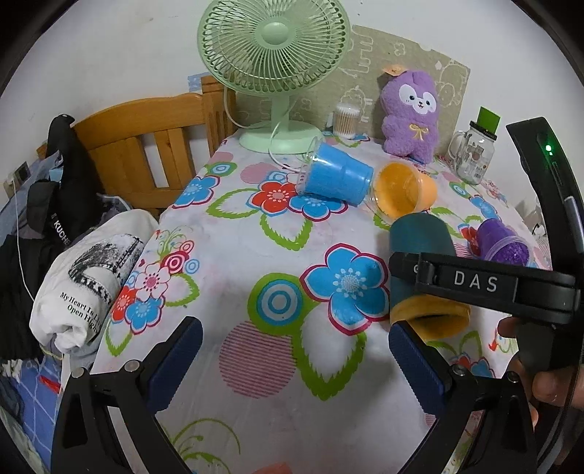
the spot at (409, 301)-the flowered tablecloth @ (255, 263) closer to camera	The spot at (409, 301)
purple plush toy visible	True
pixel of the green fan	(274, 65)
